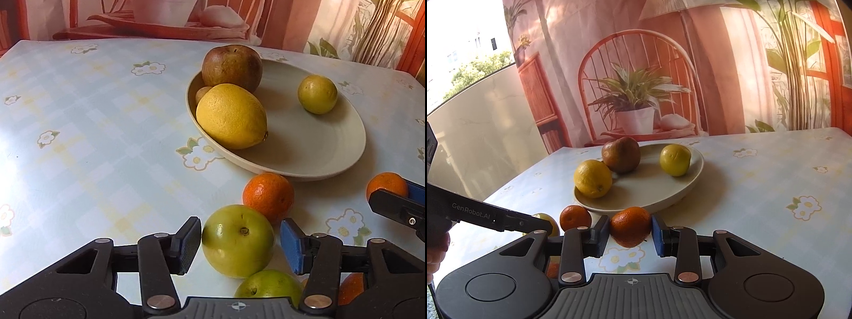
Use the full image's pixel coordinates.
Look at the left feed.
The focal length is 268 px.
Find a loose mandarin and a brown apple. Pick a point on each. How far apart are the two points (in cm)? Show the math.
Loose mandarin: pixel (269, 196), depth ~ 18.5 cm
Brown apple: pixel (231, 68), depth ~ 25.4 cm
Offset in the image plane ~ 12.0 cm
Depth offset = 25.4 - 18.5 = 6.9 cm
Total distance = sqrt(offset in the image plane**2 + depth offset**2) = sqrt(12.0**2 + 6.9**2) = 13.8 cm
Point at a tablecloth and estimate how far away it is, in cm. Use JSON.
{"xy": [66, 132], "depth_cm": 22.9}
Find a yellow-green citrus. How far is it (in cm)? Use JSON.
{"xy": [318, 94], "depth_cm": 28.3}
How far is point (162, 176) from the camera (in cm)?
21.9
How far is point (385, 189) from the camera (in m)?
0.18
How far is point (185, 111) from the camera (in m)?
0.28
